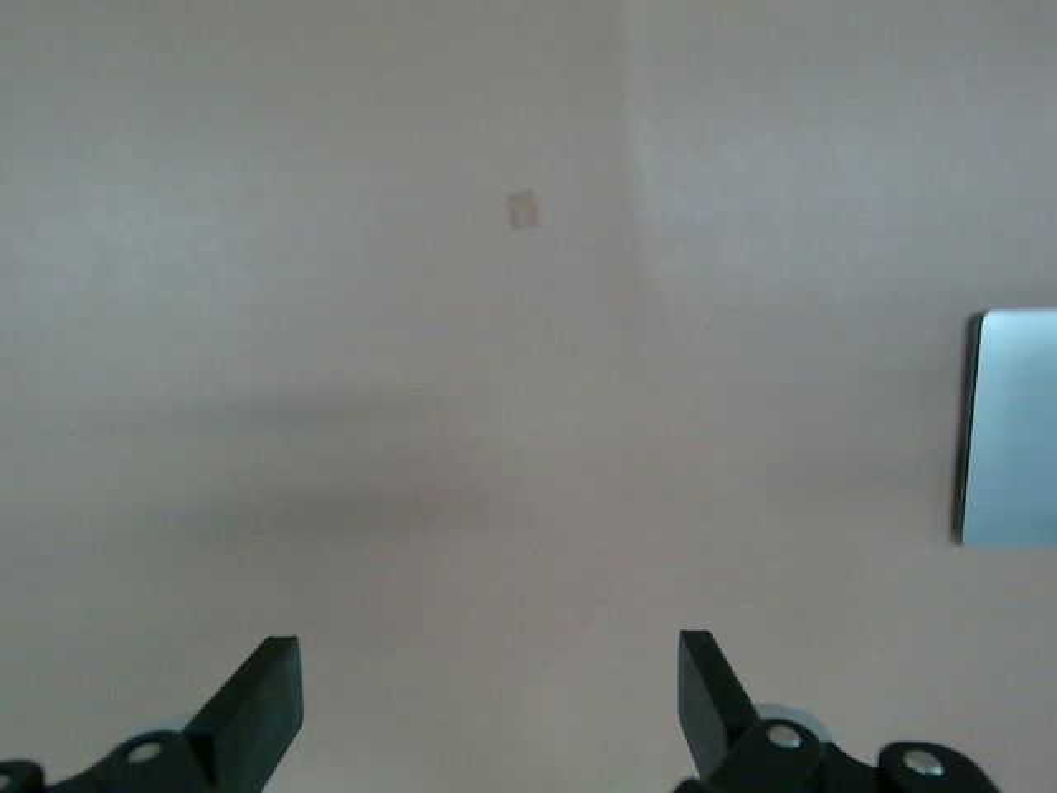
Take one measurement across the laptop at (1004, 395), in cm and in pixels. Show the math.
Real size ~ 21.3 cm
Endpoints: (1004, 309), (1004, 547)
Size in the image = 547 - 309 = 238 px
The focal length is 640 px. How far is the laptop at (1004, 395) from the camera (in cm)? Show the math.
Distance from the camera = focal length * real size / size in the image = 640 * 21.3 / 238 = 57.3 cm
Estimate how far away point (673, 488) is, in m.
0.572
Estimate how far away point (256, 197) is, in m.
0.535
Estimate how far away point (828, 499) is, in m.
0.571
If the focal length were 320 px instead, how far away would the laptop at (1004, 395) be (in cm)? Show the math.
Distance from the camera = focal length * real size / size in the image = 320 * 21.3 / 238 = 28.6 cm
